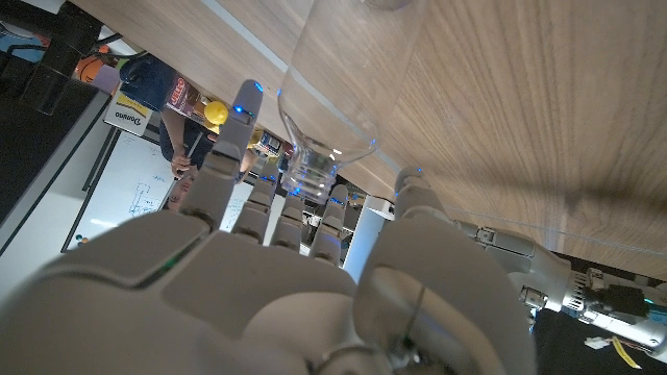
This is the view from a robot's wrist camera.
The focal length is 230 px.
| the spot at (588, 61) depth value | 14 centimeters |
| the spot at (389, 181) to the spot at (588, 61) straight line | 47 centimeters |
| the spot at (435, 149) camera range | 33 centimeters |
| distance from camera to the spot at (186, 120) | 127 centimeters |
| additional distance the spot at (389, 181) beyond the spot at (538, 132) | 39 centimeters |
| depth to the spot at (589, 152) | 22 centimeters |
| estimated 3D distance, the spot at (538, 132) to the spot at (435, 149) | 12 centimeters |
